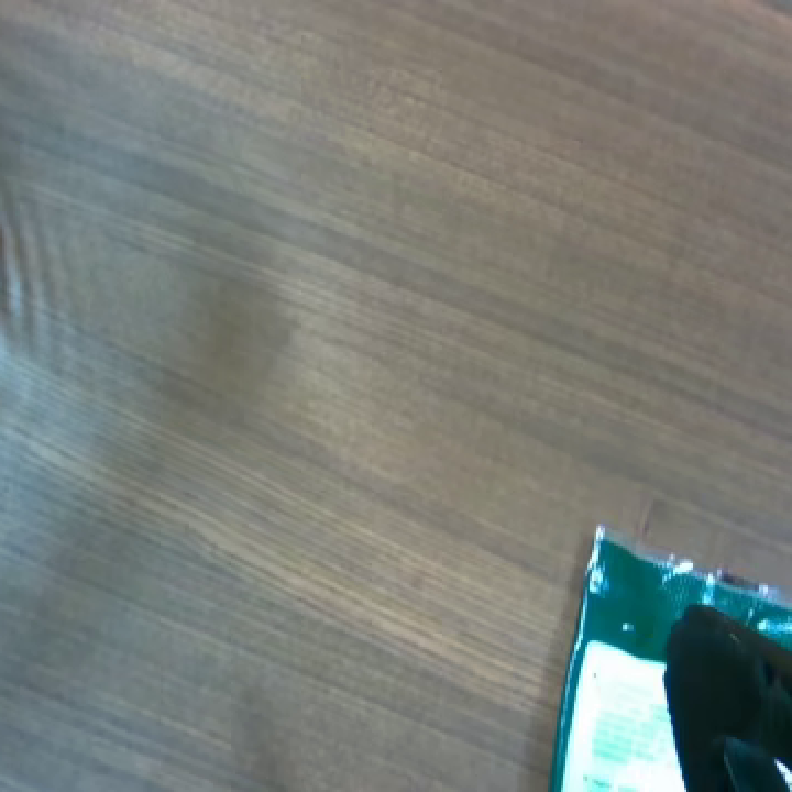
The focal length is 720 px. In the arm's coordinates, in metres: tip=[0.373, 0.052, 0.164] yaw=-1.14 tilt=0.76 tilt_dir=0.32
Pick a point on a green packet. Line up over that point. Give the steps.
Green packet: at (617, 757)
Where the gripper would land: (250, 632)
Error right in the image ≈ 0.133 m
Error up in the image ≈ -0.043 m
Image right, in the arm's axes = (cos(yaw), sin(yaw)) = (cos(-1.14), sin(-1.14)) = (0.418, -0.909)
Image up, in the arm's axes = (-sin(yaw), cos(yaw)) = (0.909, 0.418)
Move = error right · image right + error up · image up = 0.133 · (0.418, -0.909) + (-0.043) · (0.909, 0.418) = (0.017, -0.139) m
Goal = tip + move = (0.373, 0.052) + (0.017, -0.139) = (0.390, -0.087) m
Length of the move = √(0.017² + (-0.139)²) = 0.140 m
Lined up already (within 0.02 m)? 0.140 ≥ 0.02, so no
